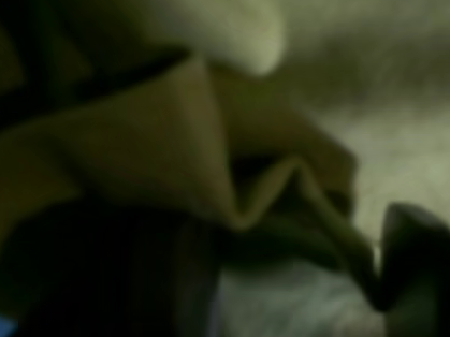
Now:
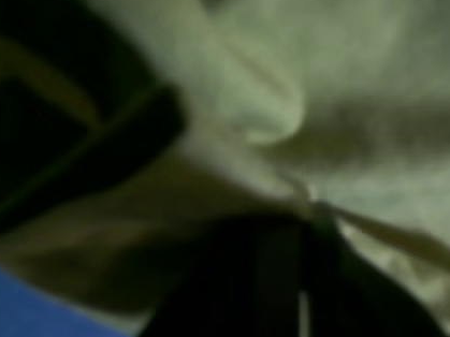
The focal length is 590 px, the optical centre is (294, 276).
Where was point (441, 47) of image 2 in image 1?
out of view
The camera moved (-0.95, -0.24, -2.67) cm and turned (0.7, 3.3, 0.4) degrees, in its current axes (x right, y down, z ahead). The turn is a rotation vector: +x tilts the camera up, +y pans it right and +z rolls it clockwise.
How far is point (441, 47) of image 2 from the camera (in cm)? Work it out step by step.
In image 1: out of view, so can't triangulate
Depth by eye ≈ 12.4 cm
